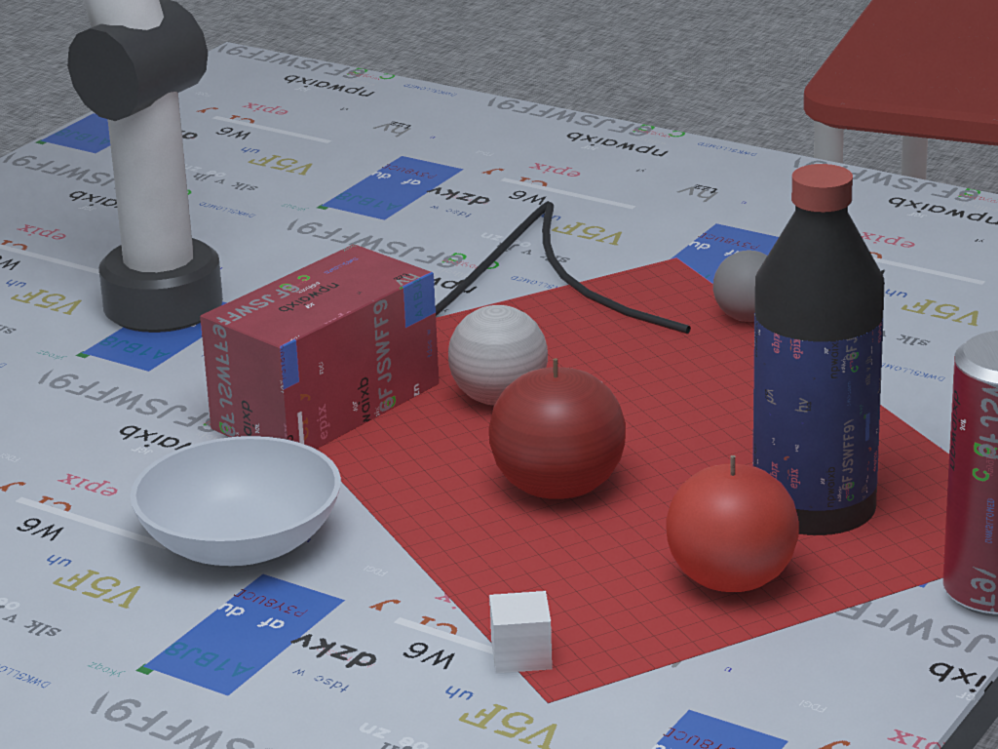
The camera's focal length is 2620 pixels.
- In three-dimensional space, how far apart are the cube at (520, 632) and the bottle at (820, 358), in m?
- About 0.21 m apart.
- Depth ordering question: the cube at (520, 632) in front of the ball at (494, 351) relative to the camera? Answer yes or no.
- yes
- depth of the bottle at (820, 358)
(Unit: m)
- About 1.31 m.
